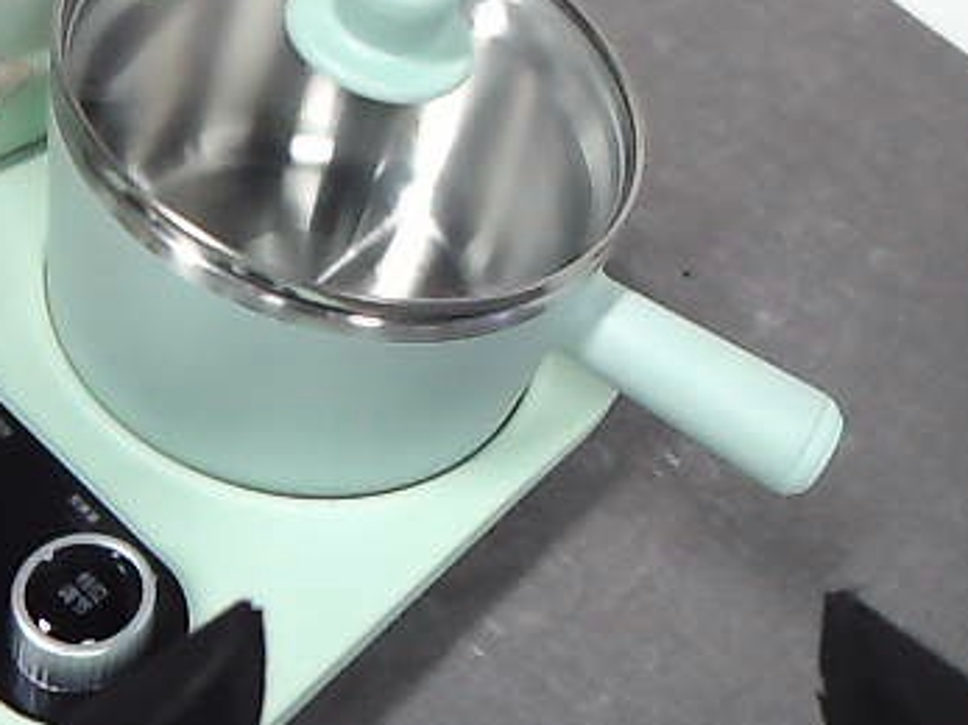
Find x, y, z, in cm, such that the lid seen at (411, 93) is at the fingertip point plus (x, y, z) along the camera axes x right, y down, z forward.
(-3.4, -9.2, 19.4)
